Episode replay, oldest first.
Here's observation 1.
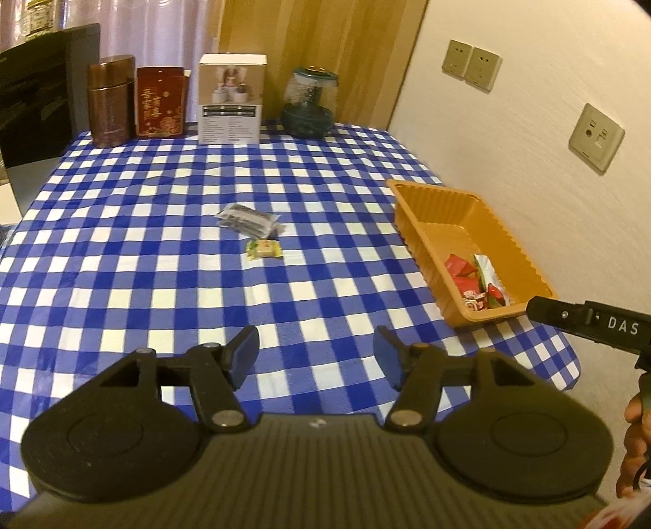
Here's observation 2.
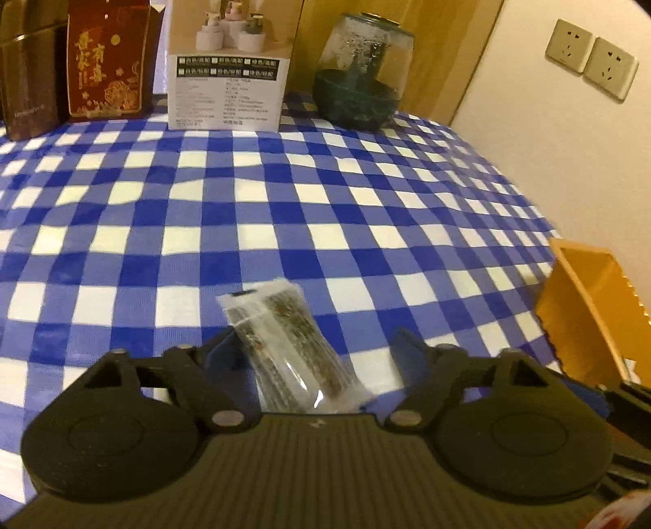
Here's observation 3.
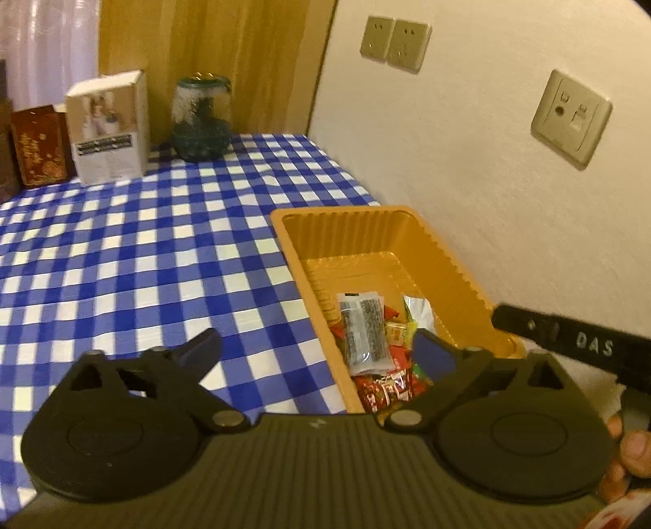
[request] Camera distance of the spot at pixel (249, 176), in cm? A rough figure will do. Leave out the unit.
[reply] 55
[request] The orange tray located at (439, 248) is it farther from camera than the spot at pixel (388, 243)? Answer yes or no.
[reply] no
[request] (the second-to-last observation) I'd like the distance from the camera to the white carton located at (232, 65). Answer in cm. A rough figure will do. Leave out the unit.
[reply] 27
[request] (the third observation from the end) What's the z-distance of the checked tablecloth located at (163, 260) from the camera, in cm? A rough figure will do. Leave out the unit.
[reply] 36
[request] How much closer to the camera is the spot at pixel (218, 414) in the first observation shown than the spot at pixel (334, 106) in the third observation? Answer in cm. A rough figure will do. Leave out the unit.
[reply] 58
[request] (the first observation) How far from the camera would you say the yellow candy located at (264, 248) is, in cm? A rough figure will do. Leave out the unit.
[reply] 39
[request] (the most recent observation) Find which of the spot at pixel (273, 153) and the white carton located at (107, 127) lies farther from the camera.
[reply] spot at pixel (273, 153)
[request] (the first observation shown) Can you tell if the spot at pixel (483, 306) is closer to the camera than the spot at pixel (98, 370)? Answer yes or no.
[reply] no
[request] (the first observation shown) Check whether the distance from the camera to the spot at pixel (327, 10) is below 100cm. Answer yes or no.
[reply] yes
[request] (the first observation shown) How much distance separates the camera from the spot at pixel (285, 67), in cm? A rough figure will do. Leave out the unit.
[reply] 65
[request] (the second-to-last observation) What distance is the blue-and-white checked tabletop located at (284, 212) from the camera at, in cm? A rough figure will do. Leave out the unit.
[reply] 25
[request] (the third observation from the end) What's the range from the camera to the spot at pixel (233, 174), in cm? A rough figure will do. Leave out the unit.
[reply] 53
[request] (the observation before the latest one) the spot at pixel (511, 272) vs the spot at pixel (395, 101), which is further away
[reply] spot at pixel (395, 101)
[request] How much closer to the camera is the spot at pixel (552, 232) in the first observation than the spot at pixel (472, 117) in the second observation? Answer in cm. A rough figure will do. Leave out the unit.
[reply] 11
